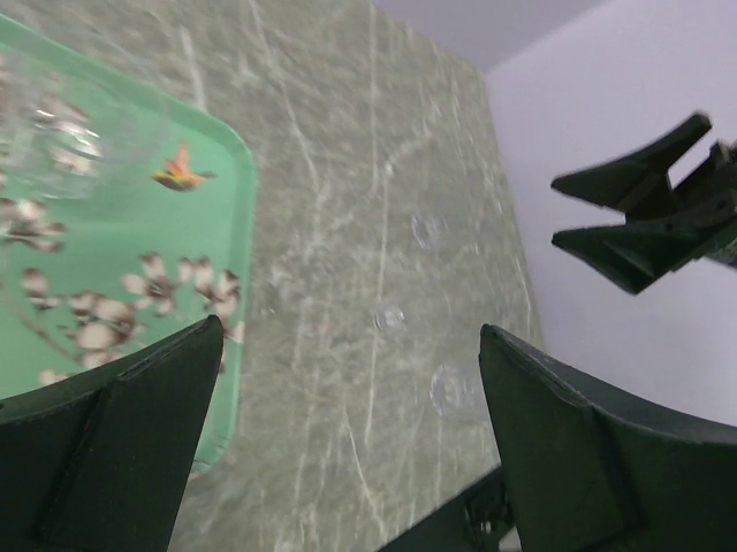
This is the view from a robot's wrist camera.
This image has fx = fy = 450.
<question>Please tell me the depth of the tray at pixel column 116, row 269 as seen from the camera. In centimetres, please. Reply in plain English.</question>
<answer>Roughly 33.3 centimetres from the viewpoint.</answer>
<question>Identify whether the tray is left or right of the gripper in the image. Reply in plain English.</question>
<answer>I'd say left.</answer>
